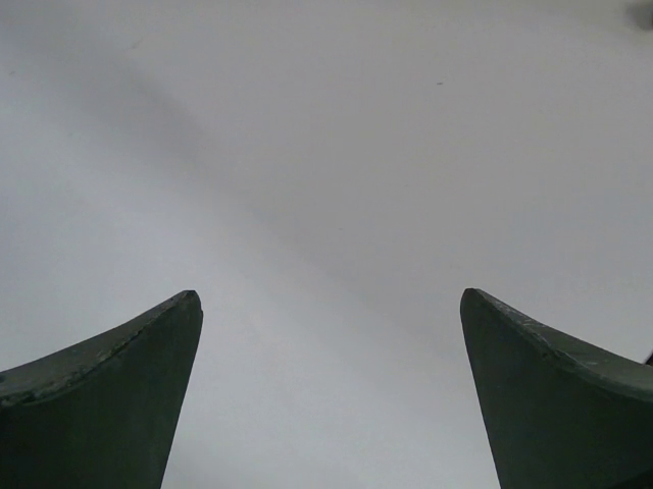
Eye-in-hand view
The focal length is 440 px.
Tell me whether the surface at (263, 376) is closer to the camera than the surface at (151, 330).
No
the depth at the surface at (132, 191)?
Roughly 41.2 centimetres
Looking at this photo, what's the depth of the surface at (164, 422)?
Roughly 11.7 centimetres
